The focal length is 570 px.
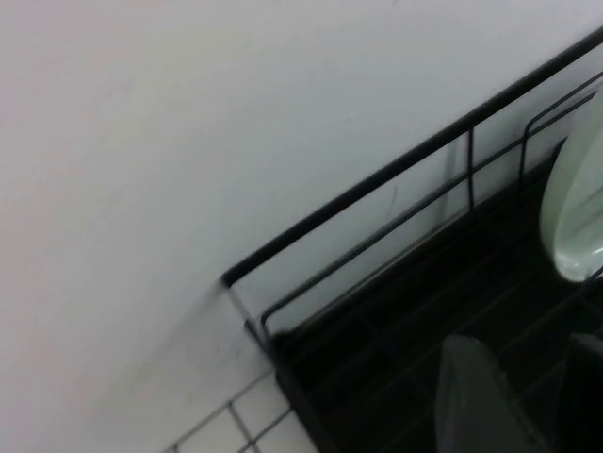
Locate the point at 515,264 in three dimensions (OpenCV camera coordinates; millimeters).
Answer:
(167, 26, 453)

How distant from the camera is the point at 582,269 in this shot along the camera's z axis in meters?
0.406

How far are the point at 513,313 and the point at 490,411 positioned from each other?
36.6cm

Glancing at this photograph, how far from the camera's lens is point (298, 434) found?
0.462m

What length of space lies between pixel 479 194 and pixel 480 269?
6.2 cm

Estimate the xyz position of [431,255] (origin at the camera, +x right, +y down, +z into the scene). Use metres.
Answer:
(0.106, 0.019, 0.475)

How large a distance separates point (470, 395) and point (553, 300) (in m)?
0.372

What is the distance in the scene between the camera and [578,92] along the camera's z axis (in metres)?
0.449

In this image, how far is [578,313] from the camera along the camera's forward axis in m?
0.412

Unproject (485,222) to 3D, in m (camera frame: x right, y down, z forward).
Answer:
(0.153, -0.008, 0.484)

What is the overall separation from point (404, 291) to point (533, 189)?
0.485ft

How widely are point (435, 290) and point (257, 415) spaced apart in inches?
7.09

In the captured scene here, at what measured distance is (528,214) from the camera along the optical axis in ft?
1.578

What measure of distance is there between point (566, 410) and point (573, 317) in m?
0.331

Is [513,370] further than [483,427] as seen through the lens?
Yes

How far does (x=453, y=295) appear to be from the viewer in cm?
44.9

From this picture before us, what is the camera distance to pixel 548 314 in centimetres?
41.7

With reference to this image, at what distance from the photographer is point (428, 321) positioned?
0.440 m

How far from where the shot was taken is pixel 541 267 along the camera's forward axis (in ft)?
1.465
